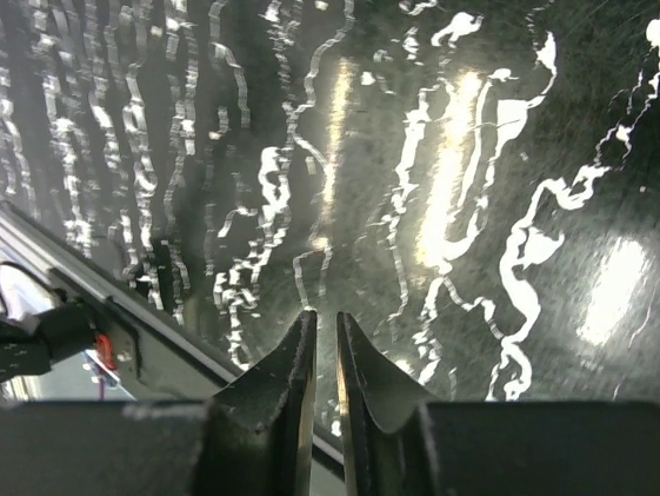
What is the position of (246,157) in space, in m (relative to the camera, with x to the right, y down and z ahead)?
(-0.058, -0.063, 0.323)

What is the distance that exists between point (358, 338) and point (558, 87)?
0.15 metres

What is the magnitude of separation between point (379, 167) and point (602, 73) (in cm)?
11.4

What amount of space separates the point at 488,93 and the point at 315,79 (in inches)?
4.02

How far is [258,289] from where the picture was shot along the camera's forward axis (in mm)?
359

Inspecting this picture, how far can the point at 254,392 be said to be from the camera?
8.2cm

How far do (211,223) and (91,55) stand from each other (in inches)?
7.49

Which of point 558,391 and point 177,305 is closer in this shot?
point 558,391

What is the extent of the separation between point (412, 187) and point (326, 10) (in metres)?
0.11

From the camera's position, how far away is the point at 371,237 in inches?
10.94

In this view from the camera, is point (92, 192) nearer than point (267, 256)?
No

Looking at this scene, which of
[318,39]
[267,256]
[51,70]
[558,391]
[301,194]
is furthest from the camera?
[51,70]

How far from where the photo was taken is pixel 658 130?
17.9 cm

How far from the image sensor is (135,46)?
36.3 centimetres

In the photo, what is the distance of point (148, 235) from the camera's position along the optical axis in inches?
17.15

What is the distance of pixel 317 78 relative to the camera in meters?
0.27

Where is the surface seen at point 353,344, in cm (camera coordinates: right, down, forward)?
(0.6, 2.3, 11.1)

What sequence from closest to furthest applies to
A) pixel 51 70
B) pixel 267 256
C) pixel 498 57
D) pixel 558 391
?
pixel 498 57
pixel 558 391
pixel 267 256
pixel 51 70

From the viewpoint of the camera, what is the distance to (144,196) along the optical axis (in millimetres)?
420

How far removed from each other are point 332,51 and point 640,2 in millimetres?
144

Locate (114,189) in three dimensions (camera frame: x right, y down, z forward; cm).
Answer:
(-21.0, -5.7, 44.8)

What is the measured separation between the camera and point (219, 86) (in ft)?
1.05

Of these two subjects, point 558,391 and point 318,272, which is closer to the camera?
point 558,391
